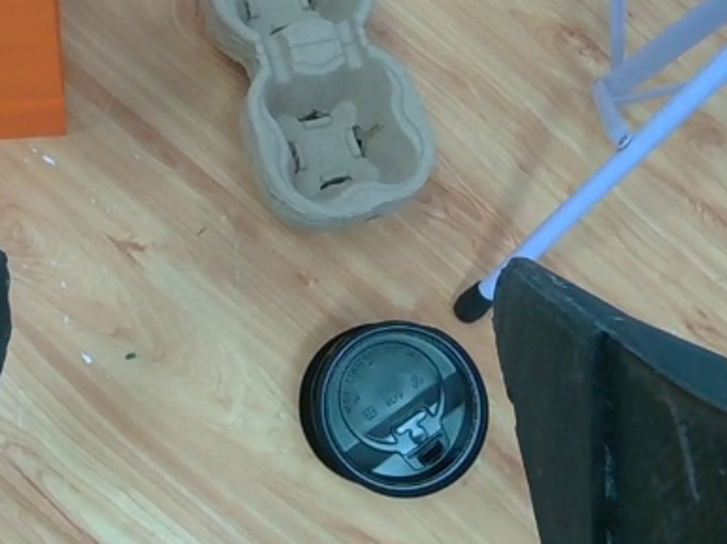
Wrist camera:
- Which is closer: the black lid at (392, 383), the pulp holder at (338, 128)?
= black lid
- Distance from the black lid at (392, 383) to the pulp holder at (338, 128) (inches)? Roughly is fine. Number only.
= 6
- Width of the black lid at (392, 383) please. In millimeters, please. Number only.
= 101
